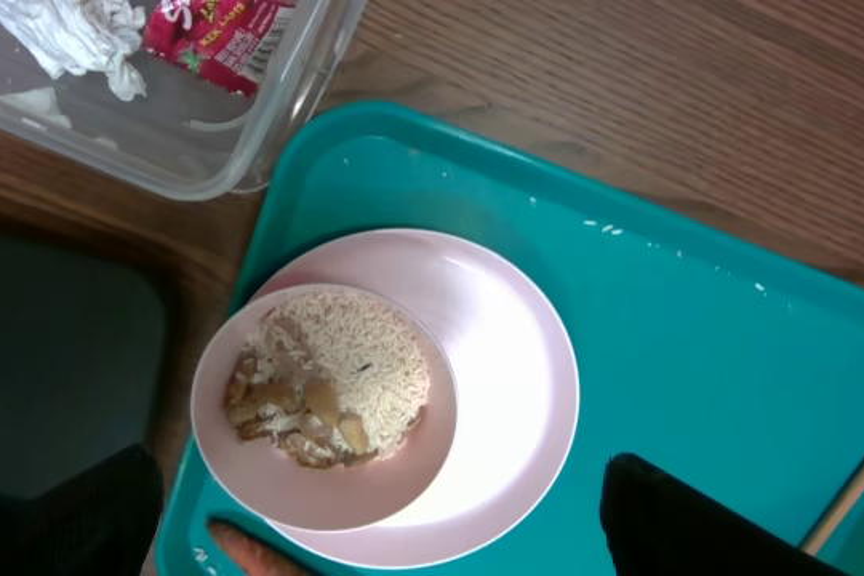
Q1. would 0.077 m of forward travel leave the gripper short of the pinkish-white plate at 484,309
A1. Yes

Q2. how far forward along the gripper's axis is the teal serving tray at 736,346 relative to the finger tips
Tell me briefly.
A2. Looks like 0.18 m.

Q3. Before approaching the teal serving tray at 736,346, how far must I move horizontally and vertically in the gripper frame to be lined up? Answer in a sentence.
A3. Aligning the claw with the teal serving tray at 736,346 in the gripper frame takes 0.20 m to the right and 0.08 m down.

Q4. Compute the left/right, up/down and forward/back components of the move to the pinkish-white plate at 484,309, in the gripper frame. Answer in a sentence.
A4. Move the gripper 0.05 m to the right, 0.06 m down and 0.17 m forward.

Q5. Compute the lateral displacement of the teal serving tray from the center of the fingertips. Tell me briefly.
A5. Close to 0.20 m to the right.

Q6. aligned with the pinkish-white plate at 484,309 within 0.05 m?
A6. No

